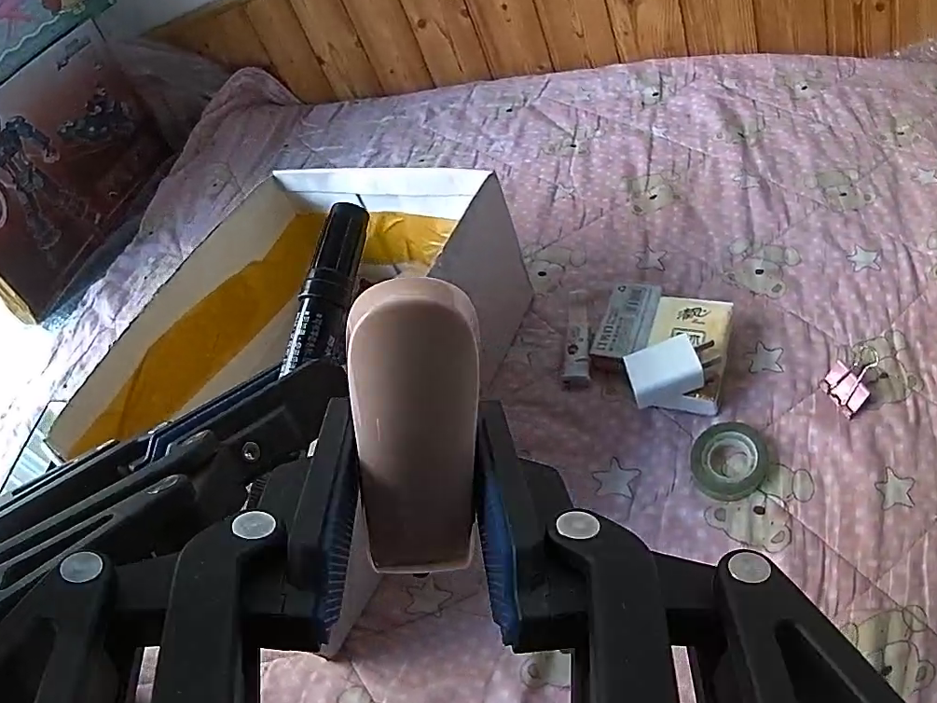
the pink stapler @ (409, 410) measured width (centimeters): 2
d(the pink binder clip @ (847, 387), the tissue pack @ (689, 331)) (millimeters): 114
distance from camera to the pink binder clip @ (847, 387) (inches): 11
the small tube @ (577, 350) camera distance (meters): 0.38
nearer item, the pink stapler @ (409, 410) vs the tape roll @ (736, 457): pink stapler
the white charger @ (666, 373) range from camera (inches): 12
